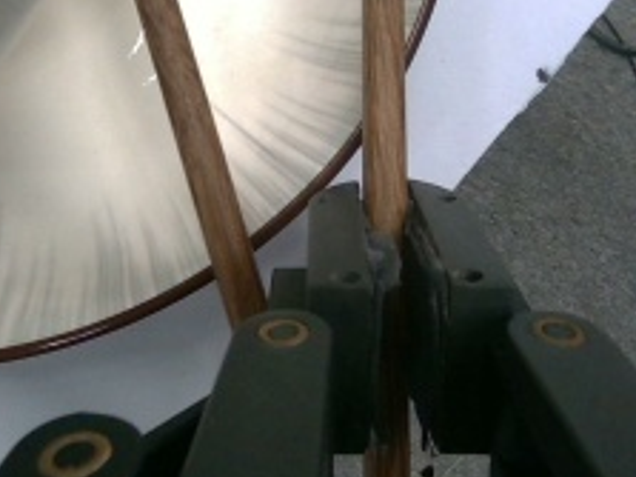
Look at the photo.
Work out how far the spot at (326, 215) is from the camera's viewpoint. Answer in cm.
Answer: approximately 10 cm
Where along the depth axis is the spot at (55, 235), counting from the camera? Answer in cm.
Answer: approximately 12 cm
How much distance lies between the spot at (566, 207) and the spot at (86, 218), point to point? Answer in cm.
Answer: approximately 78 cm
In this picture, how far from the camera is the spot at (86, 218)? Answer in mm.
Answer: approximately 120 mm
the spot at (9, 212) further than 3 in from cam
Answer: yes
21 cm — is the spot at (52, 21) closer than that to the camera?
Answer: yes
